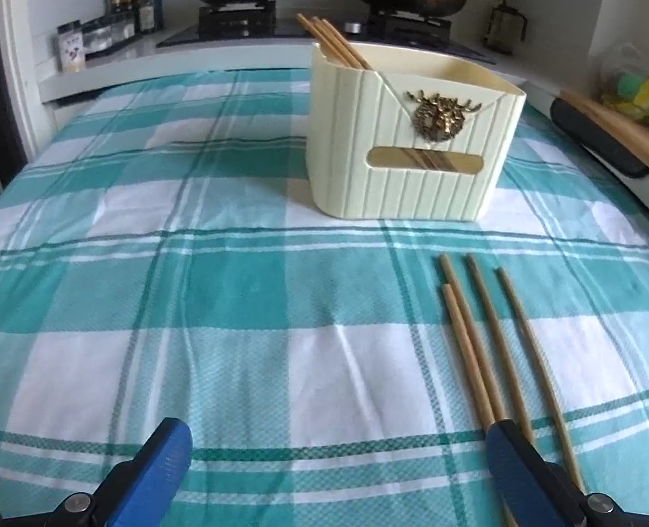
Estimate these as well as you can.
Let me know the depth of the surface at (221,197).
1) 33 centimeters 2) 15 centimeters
1
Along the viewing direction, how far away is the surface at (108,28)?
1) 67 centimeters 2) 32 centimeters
1
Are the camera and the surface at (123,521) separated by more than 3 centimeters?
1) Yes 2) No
1
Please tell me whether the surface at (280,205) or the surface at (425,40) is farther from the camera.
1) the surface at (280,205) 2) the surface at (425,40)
2
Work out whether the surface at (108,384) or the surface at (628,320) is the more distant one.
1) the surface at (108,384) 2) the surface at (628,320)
2
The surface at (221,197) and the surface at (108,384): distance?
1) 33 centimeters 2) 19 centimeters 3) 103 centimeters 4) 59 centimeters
2
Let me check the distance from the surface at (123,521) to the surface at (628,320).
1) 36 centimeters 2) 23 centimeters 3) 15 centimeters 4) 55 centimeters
1
